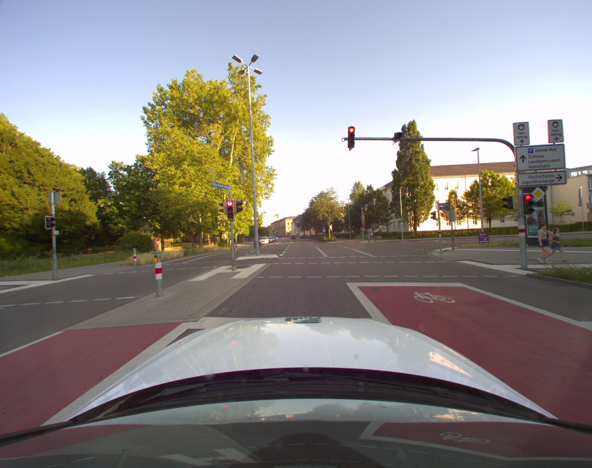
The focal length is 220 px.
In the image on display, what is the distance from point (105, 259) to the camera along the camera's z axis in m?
20.0

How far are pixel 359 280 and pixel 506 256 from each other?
1041 centimetres

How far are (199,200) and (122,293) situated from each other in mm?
19273

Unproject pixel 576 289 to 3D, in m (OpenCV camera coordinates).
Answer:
(7.31, 1.48, 5.87)

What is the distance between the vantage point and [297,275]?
27.0ft

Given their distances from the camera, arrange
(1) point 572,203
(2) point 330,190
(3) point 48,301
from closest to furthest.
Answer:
1. (3) point 48,301
2. (2) point 330,190
3. (1) point 572,203

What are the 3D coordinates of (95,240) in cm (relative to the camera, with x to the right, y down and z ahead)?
(-4235, 158, 4587)

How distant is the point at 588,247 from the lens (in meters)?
13.7

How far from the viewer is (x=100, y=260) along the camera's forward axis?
19327mm

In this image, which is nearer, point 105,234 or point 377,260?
point 377,260

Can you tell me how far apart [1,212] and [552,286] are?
4208cm

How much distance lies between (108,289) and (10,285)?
275 inches

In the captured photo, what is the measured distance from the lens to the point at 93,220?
101 feet

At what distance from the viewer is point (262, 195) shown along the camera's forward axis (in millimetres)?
39251

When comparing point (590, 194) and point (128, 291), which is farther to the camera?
point (590, 194)

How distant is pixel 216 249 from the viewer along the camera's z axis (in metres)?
30.0

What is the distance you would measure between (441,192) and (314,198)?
29635mm

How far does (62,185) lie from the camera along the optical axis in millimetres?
27194

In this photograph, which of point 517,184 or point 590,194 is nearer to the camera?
point 517,184

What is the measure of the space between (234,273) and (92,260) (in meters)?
18.1

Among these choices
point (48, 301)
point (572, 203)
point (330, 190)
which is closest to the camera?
point (48, 301)

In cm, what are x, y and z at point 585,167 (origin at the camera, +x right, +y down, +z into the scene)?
(6183, -1386, 4795)

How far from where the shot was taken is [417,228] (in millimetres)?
41553
